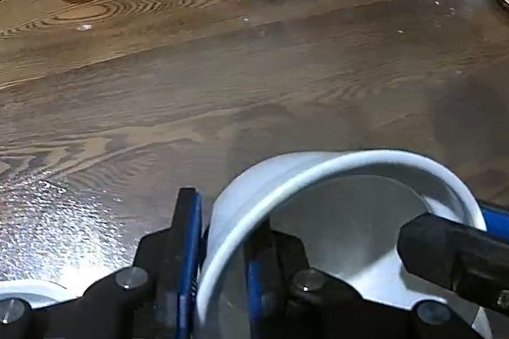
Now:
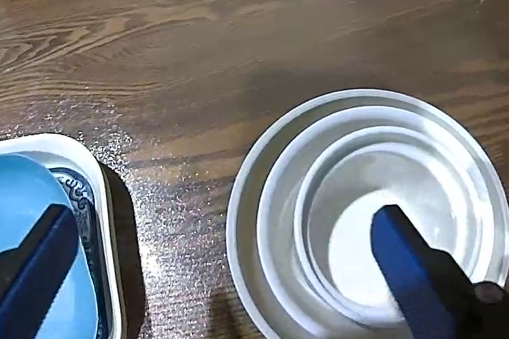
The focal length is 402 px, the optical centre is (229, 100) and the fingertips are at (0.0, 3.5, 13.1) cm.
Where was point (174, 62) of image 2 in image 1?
[159, 191]
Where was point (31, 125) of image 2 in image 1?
[16, 255]
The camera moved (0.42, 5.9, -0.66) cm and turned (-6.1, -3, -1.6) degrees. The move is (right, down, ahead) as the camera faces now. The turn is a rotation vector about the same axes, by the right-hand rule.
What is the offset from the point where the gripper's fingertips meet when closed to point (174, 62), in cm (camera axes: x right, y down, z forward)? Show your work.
In image 1: (159, 191)
Lens distortion: small
With the camera's turn undone = (159, 191) rotated by (6.1, 3, 1.6) degrees = (180, 145)
Parallax in y = 145 - 62 = 83 px
Pixels from centre = 145 - 100 = 45 px
Depth = (focal length * move down - pixels from centre * move ahead) / parallax = (402 * 5.9 - 45 * (-0.66)) / 83 = (2371.8 - (-29.7)) / 83 = 2401.5 / 83 = 28.9 cm
Right of the camera = (x - centre x) * depth / focal length = (174 - 229) * 28.9 / 402 = -4.0 cm
Down from the camera = (y - centre y) * depth / focal length = (62 - 100) * 28.9 / 402 = -2.7 cm
Offset = (right, down, depth) - fingertips = (-4.0, -2.7, 28.9) - (0.0, 3.5, 13.1) = (-4.0, -6.2, 15.8) cm
Between the fingers? no
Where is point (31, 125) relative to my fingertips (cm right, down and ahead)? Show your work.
In image 1: (16, 255)
Lens distortion: too large to triangulate
Estimated depth ~ 25.5 cm
Right of the camera ~ -13.8 cm
Down from the camera ~ 1.7 cm
Offset = (right, down, depth) - fingertips = (-13.8, 1.7, 25.5) - (0.0, 3.5, 13.1) = (-13.8, -1.8, 12.4) cm
Between the fingers? no
